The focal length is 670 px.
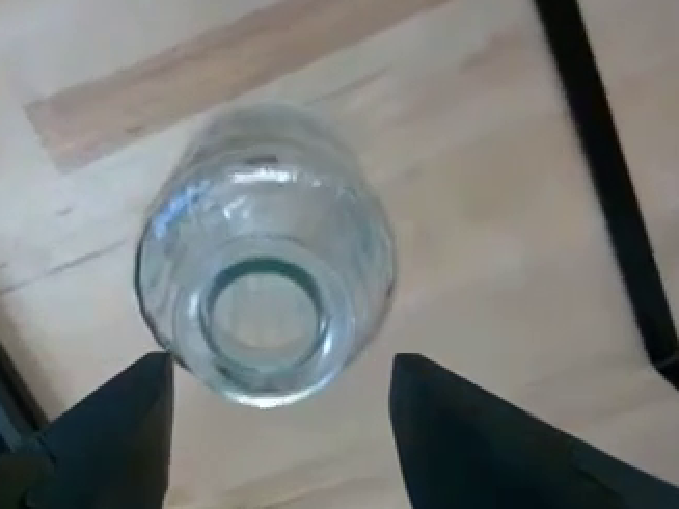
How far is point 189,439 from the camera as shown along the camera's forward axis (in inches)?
9.68

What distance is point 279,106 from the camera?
0.687ft

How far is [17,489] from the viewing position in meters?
0.058

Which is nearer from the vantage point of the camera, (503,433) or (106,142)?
(503,433)

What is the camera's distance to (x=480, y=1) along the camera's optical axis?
0.205m

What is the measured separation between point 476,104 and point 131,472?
0.173 meters

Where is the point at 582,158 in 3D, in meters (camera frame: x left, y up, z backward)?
(-0.074, 0.030, -0.225)

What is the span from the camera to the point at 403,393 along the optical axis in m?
0.103

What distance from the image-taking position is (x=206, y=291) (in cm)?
12.7

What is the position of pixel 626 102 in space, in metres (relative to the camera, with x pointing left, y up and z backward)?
(-0.086, 0.046, -0.221)

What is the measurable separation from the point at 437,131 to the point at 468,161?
1.4 cm

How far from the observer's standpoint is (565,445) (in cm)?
7.9

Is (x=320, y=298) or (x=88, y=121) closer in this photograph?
(x=320, y=298)

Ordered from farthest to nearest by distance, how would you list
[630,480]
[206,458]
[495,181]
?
[206,458] > [495,181] > [630,480]

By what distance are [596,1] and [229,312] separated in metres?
0.151

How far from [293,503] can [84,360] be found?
0.098 meters

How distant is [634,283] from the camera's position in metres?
0.241

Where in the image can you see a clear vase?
[264, 283]
